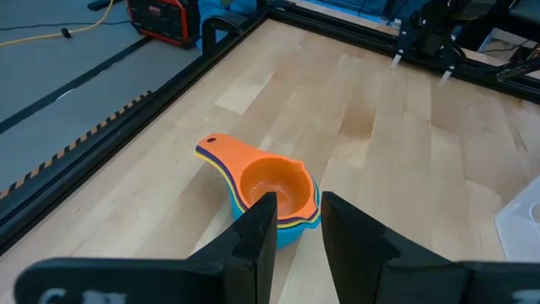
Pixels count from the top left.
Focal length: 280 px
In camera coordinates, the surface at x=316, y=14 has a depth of 658 mm.
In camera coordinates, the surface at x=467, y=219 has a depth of 342 mm.
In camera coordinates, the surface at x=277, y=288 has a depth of 258 mm.
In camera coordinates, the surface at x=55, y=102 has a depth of 1556 mm.
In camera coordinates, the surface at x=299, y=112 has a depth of 436 mm.
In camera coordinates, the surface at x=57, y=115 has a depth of 1497 mm.
